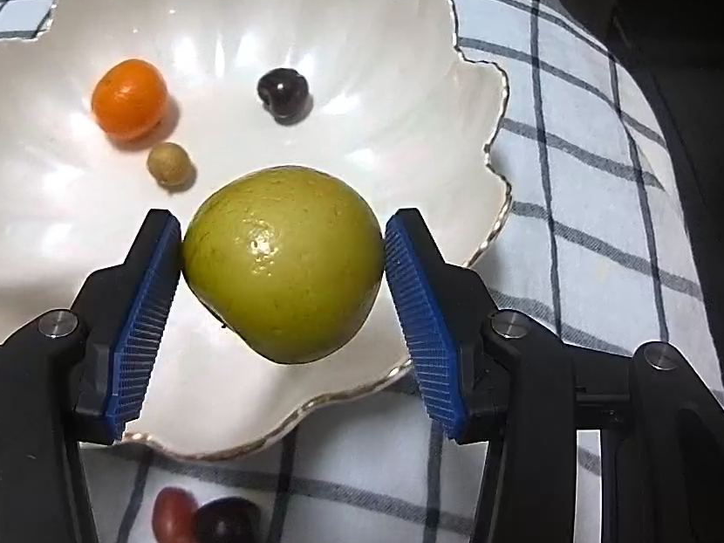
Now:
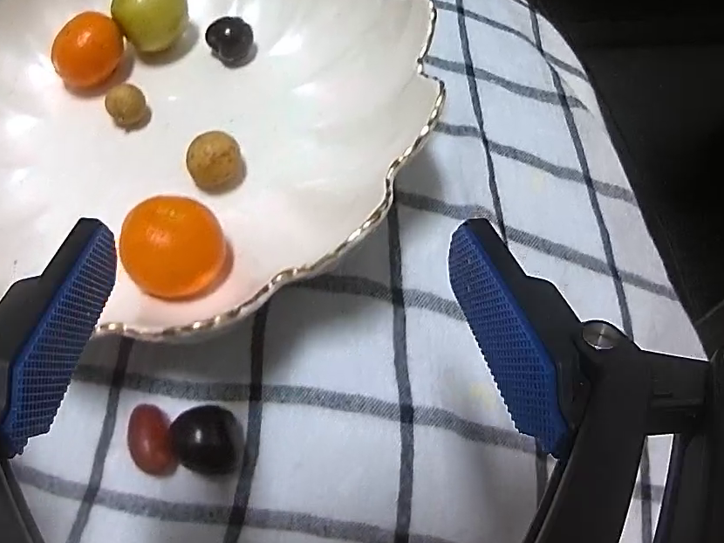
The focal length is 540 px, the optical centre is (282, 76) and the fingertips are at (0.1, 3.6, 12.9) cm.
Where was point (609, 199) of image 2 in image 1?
[674, 293]
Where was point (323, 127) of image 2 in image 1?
[378, 201]
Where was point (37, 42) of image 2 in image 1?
[80, 85]
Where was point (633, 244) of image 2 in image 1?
[692, 341]
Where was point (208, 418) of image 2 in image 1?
[232, 511]
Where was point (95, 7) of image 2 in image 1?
[140, 52]
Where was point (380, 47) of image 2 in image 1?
[445, 117]
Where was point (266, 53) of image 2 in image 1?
[321, 110]
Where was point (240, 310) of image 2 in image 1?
[265, 440]
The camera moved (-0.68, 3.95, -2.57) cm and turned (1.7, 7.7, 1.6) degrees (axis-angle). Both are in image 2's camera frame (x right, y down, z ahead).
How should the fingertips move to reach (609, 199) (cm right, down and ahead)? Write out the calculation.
Match in image 1: (674, 293)
Lens distortion: too large to triangulate
Estimated depth ≈ 22.9 cm
Right of the camera ≈ 16.3 cm
Down from the camera ≈ 6.1 cm
From the fingertips = (right, down, depth) - fingertips = (16.3, 6.1, 22.9) - (0.1, 3.6, 12.9) = (16.2, 2.5, 10.0) cm
Would closing now pinch that exact spot? no
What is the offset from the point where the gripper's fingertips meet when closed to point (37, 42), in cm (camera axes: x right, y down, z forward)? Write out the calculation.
Match in image 1: (80, 85)
Lens distortion: noticeable, but triangulation still works here
With the camera's turn undone = (80, 85) rotated by (-1.7, -7.7, -1.6) degrees = (-7, 109)
Disparity in y = 109 - 42 = 67 px
Pixels from centre = 109 - 76 = 33 px
Depth = (focal length * move down - pixels from centre * move ahead) / disparity = (540 * 3.95 - 33 * (-2.57)) / 67 = (2133 - (-84.81)) / 67 = 2217.81 / 67 = 33.1 cm
Right of the camera ≈ -16.2 cm
Down from the camera ≈ -2.3 cm
From the fingertips = (right, down, depth) - fingertips = (-16.2, -2.3, 33.1) - (0.1, 3.6, 12.9) = (-16.3, -5.9, 20.2) cm
Would closing now pinch that exact spot? no
